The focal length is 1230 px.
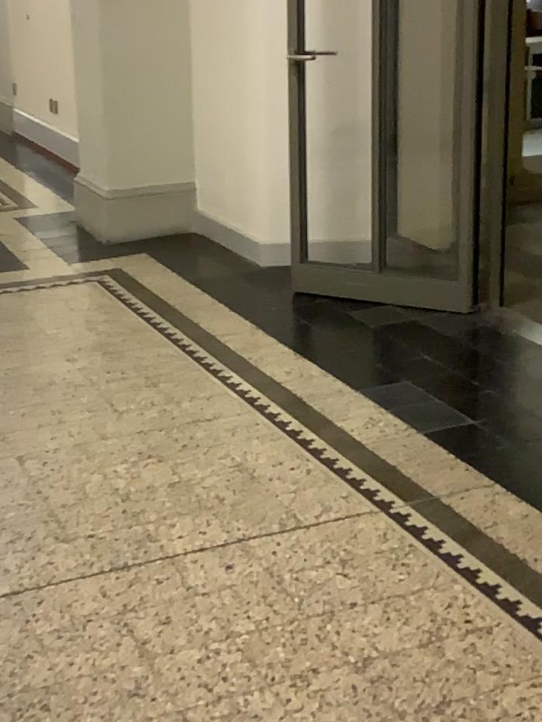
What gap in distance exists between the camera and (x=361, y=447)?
3855 millimetres

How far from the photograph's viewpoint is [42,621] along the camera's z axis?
115 inches

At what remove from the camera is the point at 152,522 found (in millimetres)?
3392

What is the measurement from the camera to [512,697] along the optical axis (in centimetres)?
263

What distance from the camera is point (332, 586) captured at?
3.06 meters

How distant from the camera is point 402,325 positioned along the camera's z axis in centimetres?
496

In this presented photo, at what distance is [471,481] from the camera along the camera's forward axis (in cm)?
360

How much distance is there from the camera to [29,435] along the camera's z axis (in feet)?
13.0
